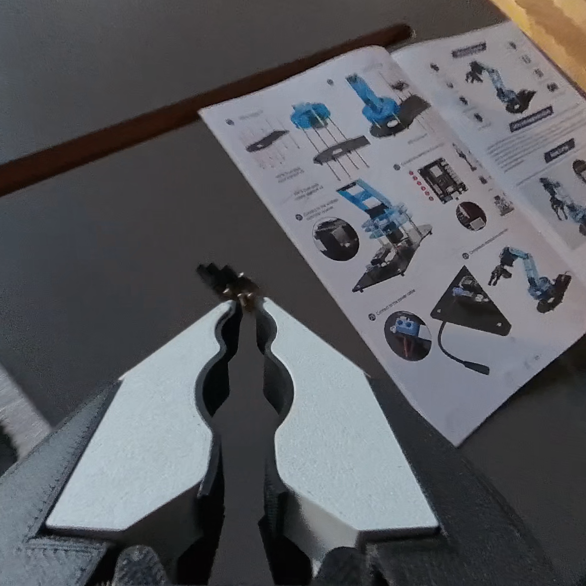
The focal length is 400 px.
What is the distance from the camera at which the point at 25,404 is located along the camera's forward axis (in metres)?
0.164

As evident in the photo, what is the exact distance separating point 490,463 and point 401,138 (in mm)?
247

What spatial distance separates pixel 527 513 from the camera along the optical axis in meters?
0.246

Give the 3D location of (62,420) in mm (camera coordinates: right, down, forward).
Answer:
(-113, 63, 177)

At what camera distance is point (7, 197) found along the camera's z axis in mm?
220

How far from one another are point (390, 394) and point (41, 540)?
0.073 metres

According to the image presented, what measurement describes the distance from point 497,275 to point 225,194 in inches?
8.15

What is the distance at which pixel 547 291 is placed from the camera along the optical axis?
326 millimetres

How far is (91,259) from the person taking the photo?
22.1 cm

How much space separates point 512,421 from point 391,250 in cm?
14.0

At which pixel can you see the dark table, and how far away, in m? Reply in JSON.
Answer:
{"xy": [83, 223], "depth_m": 0.229}

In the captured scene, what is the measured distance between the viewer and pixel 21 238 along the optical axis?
212 millimetres

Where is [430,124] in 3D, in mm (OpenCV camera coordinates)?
(108, -133, 363)

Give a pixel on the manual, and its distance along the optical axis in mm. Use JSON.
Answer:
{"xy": [445, 223], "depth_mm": 324}

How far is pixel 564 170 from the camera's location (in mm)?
422

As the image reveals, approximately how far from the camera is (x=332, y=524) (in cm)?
6.2
